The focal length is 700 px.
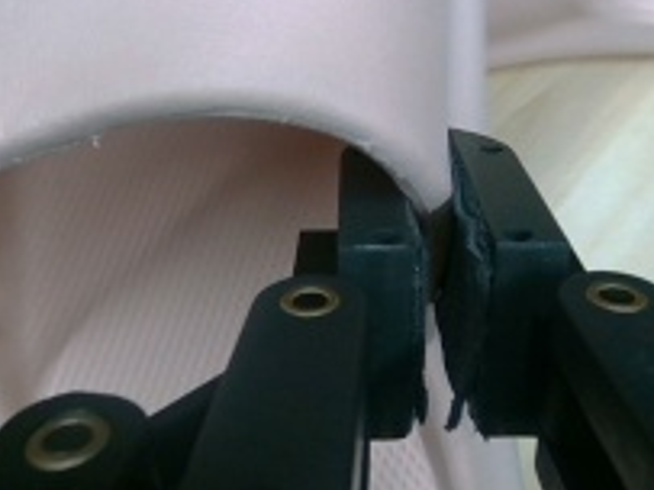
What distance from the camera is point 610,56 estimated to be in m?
0.328

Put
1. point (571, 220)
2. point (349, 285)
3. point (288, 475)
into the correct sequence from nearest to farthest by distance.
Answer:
point (288, 475) → point (349, 285) → point (571, 220)

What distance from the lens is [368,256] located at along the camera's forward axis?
8.5 centimetres

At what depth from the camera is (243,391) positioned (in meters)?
0.066

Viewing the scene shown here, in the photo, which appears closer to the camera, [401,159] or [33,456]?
[33,456]

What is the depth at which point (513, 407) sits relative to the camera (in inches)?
3.52

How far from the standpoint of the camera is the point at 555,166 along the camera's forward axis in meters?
0.324

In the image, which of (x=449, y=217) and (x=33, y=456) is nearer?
(x=33, y=456)

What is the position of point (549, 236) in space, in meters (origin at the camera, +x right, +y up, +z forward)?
(0.027, 0.001, 0.083)

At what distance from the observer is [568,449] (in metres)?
0.078

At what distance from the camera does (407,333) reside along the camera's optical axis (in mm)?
88

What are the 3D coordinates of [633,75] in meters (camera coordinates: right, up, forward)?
(0.150, 0.083, 0.328)

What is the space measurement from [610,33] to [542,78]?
0.036 metres

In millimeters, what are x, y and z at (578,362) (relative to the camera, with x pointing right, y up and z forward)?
(26, -12, 71)

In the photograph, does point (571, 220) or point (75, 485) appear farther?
point (571, 220)

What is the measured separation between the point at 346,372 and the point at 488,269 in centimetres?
2.6

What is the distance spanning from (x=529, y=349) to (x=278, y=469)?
41 millimetres

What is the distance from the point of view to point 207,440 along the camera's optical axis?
0.060 m

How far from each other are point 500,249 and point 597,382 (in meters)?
0.021

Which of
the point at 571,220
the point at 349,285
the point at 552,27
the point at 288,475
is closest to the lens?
the point at 288,475

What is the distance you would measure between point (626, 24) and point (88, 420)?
306 millimetres

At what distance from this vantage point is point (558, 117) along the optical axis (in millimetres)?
325

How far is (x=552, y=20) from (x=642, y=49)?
0.066m
